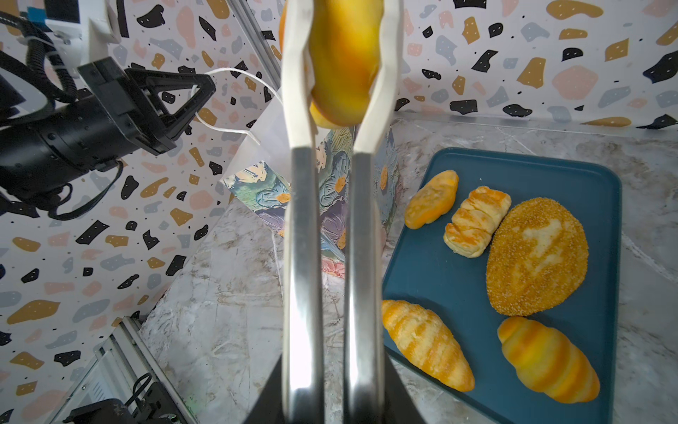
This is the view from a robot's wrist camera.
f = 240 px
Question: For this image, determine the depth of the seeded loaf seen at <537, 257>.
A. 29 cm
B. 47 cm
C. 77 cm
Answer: A

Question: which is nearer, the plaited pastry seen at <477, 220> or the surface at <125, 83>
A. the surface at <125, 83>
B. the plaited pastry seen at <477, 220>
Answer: A

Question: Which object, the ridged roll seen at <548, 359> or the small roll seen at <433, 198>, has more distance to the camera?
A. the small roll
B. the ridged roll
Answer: A

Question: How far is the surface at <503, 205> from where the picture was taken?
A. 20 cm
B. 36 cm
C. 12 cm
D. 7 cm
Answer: B

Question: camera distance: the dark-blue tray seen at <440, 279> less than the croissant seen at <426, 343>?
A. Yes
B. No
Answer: B

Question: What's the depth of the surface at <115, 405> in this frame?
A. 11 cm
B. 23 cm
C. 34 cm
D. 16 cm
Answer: C

